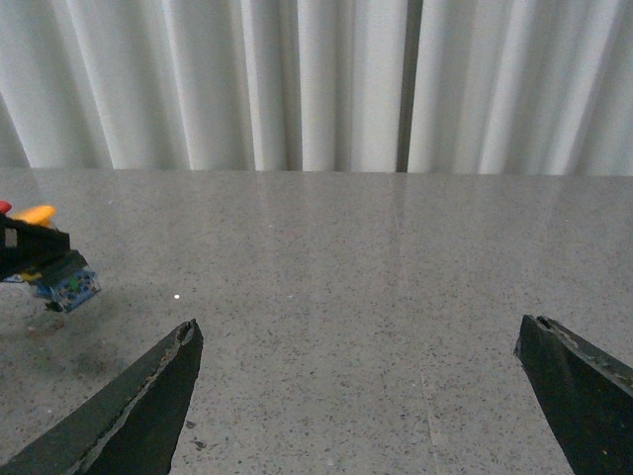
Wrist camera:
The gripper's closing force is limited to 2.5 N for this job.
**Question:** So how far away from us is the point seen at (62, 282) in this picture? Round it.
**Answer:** I'd say 29 centimetres.

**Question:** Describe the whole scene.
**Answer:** A grey speckled surface stretches back to a pale, vertically ridged backdrop that looks like a curtain or panel. A cluster of black, orange, red and blue-patterned things is partly in view at the left edge. Two black gripper fingers reach in from the bottom corners, with nothing between them.

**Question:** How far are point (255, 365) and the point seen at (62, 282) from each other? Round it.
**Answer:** Around 16 centimetres, point to point.

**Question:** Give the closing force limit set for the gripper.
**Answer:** 2.5 N

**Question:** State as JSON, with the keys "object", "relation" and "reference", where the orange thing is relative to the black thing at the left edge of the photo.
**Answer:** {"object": "orange thing", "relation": "next to", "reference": "black thing"}

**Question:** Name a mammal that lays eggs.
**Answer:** The platypus is a mammal that lays eggs.

